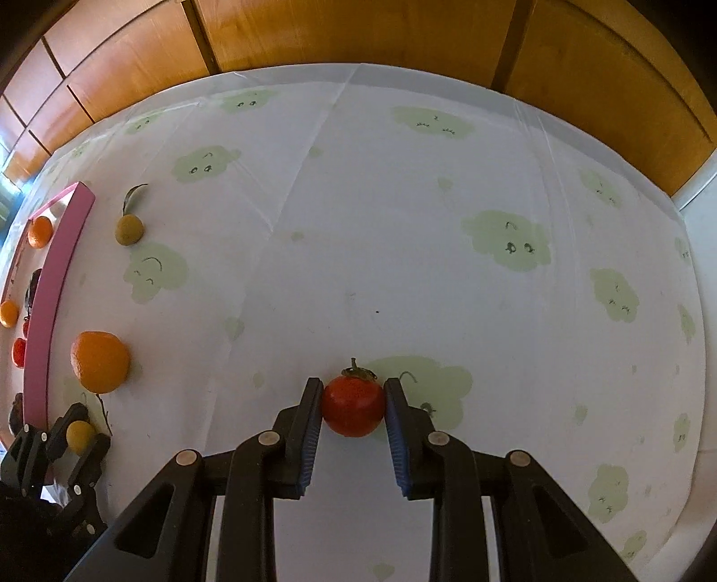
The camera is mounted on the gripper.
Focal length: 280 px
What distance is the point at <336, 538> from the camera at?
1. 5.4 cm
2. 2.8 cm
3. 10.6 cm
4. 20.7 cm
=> 3. 10.6 cm
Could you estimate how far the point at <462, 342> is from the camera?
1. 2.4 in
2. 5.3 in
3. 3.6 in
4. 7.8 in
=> 2. 5.3 in
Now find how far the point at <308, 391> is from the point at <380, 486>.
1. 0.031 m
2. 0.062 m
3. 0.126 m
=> 2. 0.062 m
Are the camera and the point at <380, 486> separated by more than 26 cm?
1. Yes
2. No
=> 2. No
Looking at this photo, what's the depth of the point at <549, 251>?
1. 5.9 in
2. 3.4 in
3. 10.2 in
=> 1. 5.9 in
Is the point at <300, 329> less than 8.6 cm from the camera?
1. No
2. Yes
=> 1. No
